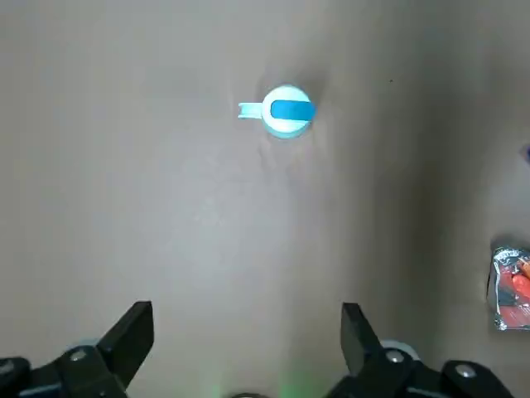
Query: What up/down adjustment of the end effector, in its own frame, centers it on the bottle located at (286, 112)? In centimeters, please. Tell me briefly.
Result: Move 13.0 centimeters up.
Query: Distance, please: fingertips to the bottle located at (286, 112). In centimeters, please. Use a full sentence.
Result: The bottle located at (286, 112) is located 28.3 centimeters from the end effector's fingertips.
